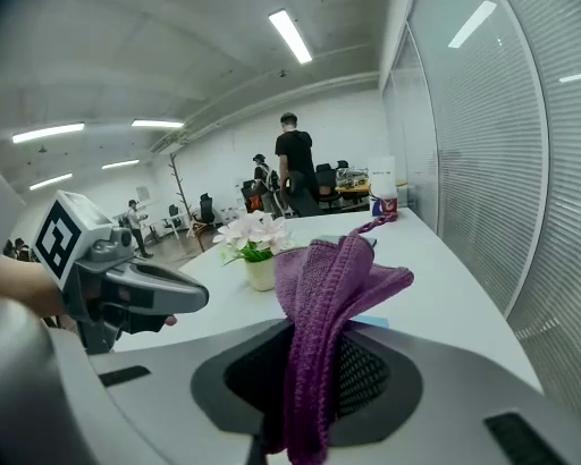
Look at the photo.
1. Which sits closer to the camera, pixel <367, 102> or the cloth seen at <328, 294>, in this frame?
Pretty sure it's the cloth seen at <328, 294>.
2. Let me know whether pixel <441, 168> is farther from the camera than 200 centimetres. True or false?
False.
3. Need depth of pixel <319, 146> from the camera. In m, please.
Estimated at 3.787 metres.
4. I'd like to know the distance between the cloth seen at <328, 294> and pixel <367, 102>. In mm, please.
4541 millimetres or so.
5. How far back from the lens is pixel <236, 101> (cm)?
370.6 centimetres, roughly.
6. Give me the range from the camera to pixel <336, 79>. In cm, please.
Pixel <336, 79> sits about 280.7 centimetres away.
